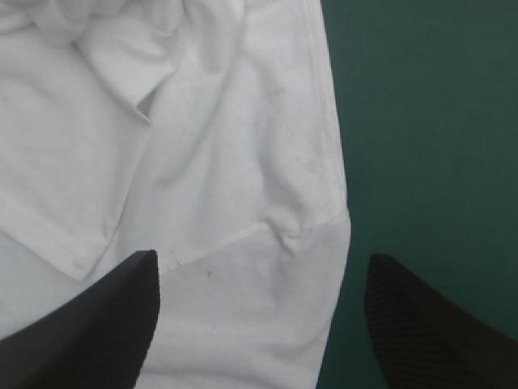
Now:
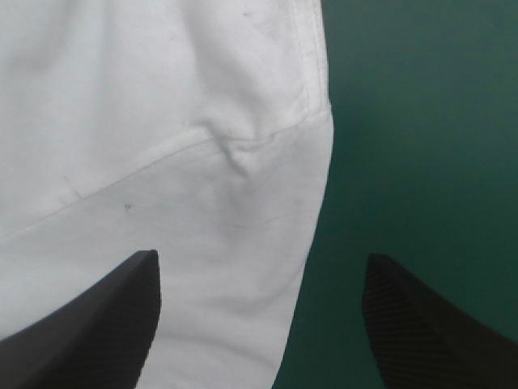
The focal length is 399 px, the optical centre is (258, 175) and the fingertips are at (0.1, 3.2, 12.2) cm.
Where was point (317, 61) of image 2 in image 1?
[340, 186]
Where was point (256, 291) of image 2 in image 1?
[295, 340]
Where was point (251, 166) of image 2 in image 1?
[296, 248]
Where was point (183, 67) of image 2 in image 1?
[255, 186]
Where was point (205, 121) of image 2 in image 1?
[267, 219]
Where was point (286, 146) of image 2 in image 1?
[319, 236]
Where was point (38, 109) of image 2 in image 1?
[164, 209]
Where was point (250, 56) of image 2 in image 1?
[298, 181]
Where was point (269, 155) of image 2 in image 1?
[308, 241]
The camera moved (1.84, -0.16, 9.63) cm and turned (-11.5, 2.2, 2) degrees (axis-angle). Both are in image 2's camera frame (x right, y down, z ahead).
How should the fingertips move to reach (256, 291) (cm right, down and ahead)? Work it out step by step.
Same point in image 1: (295, 340)
Lens distortion: small
With the camera's turn undone = (295, 340) rotated by (11.5, -2.2, -2) degrees = (282, 251)
Disparity in y = 251 - 291 = -40 px
Pixels from centre = 251 - 175 = 76 px
Depth = (focal length · move down - pixels from centre · move ahead) / disparity = (399 · (-0.16) - 76 · 9.63) / (-40) = (-63.84 - 731.88) / (-40) = -795.72 / (-40) = 19.9 cm
Right of the camera = (x - centre x) · depth / focal length = (256 - 258) · 19.9 / 399 = -0.1 cm
Down from the camera = (y - centre y) · depth / focal length = (291 - 175) · 19.9 / 399 = 5.8 cm
Offset = (right, down, depth) - fingertips = (-0.1, 5.8, 19.9) - (0.1, 3.2, 12.2) = (-0.2, 2.6, 7.7) cm
Between the fingers? no
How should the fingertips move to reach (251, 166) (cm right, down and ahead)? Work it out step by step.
Same point in image 1: (296, 248)
Lens distortion: small
With the camera's turn undone = (296, 248) rotated by (11.5, -2.2, -2) degrees = (281, 166)
Disparity in x = 281 - 251 = 30 px
Pixels from centre = 281 - 258 = 23 px
Depth = (focal length · move right - pixels from centre · move ahead) / disparity = (399 · 1.84 - 23 · 9.63) / 30 = (734.16 - 221.49) / 30 = 512.67 / 30 = 17.1 cm
Right of the camera = (x - centre x) · depth / focal length = (251 - 258) · 17.1 / 399 = -0.3 cm
Down from the camera = (y - centre y) · depth / focal length = (166 - 175) · 17.1 / 399 = -0.4 cm
Offset = (right, down, depth) - fingertips = (-0.3, -0.4, 17.1) - (0.1, 3.2, 12.2) = (-0.4, -3.6, 4.9) cm
Between the fingers? no
